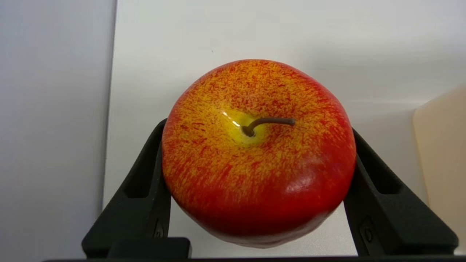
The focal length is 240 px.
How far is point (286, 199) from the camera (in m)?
0.066
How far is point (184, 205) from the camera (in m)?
0.075
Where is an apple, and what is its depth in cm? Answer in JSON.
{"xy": [285, 168], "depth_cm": 6.9}
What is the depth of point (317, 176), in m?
0.069
